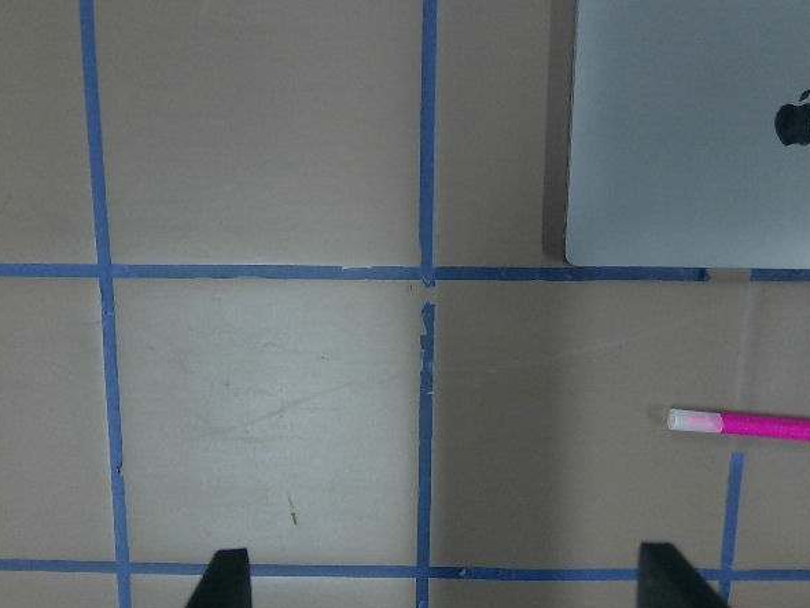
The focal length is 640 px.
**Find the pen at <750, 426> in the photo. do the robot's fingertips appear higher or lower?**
lower

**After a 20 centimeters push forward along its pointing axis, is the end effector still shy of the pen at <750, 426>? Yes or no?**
yes

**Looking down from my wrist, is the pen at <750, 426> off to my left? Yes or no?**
no

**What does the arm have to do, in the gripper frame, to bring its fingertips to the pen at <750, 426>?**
right 25.4 centimeters, down 4.6 centimeters and forward 30.7 centimeters

